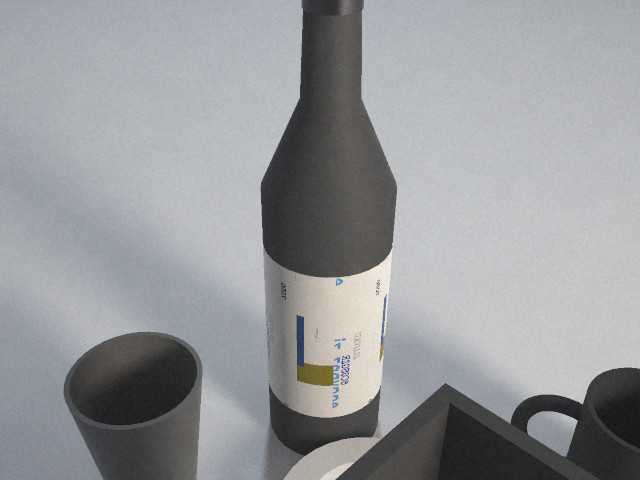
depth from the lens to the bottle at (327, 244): 37 cm
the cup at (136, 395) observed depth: 44 cm
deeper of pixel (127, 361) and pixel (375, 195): pixel (127, 361)
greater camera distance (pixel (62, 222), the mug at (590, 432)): pixel (62, 222)
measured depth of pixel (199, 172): 79 cm
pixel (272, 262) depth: 39 cm
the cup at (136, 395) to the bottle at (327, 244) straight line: 17 cm
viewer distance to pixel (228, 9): 131 cm
